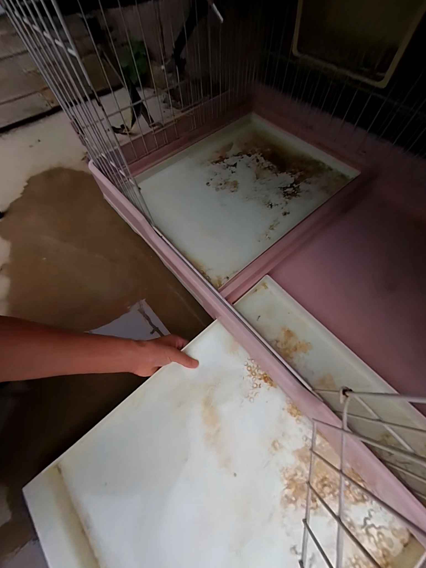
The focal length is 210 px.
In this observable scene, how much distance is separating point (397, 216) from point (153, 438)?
27.67 inches

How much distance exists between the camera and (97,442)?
1.257 feet

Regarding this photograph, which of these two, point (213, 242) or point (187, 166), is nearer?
point (213, 242)

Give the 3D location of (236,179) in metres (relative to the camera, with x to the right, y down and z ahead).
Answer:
(0.067, -0.302, 0.612)

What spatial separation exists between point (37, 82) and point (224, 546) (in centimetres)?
145.0

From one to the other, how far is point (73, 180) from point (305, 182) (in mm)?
781

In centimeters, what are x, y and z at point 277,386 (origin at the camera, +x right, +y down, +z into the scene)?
(11.7, 18.6, 38.6)

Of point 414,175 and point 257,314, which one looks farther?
point 414,175

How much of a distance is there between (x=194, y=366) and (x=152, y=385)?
8.9cm

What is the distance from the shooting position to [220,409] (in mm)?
384

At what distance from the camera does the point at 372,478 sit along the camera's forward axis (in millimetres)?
324

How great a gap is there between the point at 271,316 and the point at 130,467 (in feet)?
1.215

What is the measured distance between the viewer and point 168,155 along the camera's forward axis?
23.91 inches

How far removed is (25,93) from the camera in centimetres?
82.4

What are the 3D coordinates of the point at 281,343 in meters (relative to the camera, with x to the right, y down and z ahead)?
(0.132, 0.116, 0.413)

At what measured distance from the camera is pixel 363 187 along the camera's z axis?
54.8 centimetres

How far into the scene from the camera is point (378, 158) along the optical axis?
0.538 meters

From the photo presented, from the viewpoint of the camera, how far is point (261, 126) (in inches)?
26.91

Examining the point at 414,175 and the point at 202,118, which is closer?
the point at 414,175

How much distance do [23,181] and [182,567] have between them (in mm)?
1088

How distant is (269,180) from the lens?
1.991 ft

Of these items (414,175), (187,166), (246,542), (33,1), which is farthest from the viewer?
(187,166)

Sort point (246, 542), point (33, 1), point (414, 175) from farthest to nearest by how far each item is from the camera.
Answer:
point (414, 175), point (246, 542), point (33, 1)
